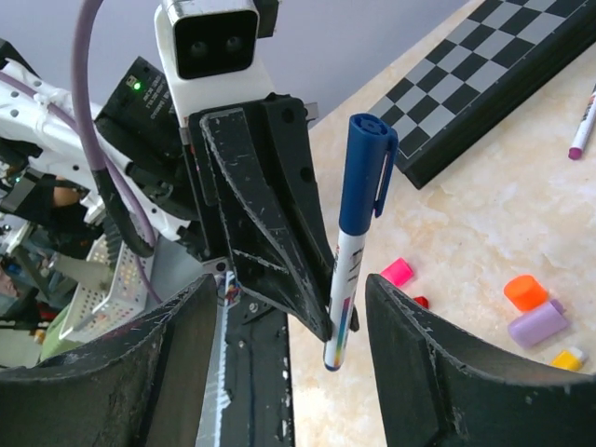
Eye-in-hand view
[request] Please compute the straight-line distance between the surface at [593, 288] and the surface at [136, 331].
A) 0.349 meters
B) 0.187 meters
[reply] A
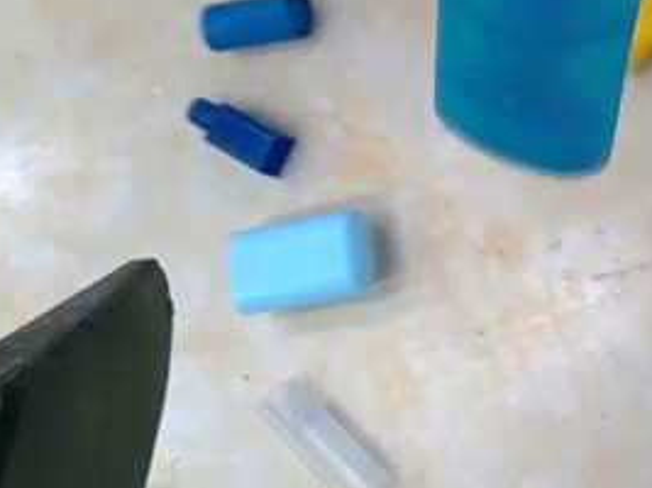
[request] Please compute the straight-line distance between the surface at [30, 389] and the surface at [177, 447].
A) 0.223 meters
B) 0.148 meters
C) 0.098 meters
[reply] A
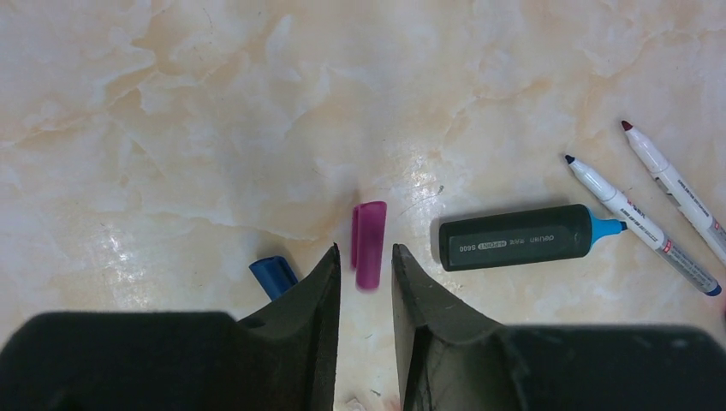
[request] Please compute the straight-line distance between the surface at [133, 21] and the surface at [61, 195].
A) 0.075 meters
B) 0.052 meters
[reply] A
